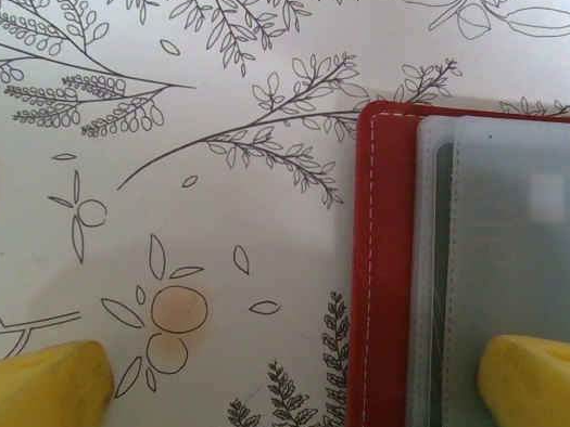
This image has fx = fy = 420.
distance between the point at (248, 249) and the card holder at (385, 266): 3.2 centimetres
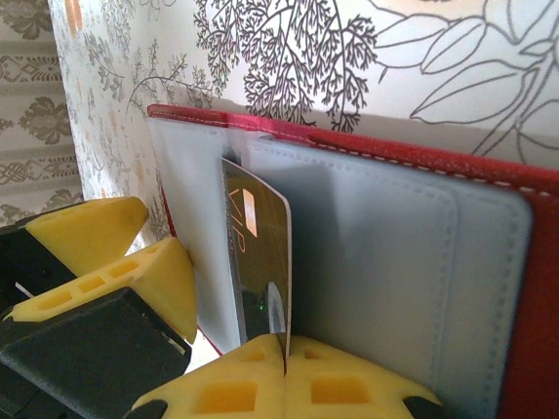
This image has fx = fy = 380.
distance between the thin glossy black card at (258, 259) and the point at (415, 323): 4.7 centimetres
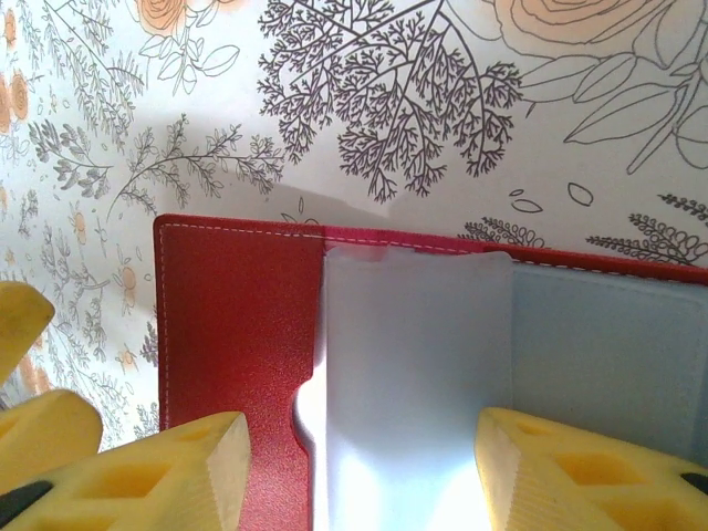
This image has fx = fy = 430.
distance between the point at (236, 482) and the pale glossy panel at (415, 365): 4.4 centimetres
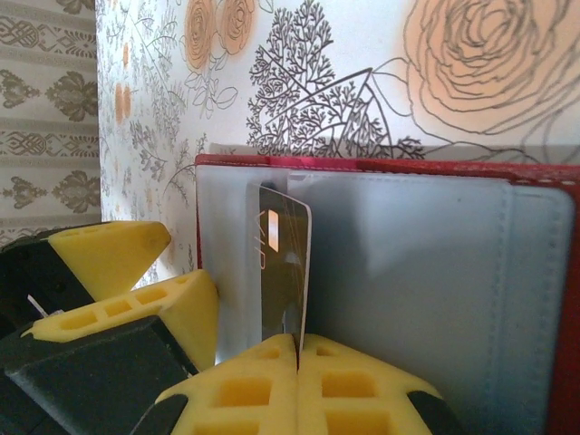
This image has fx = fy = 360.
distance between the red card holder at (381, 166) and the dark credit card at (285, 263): 3.9 centimetres
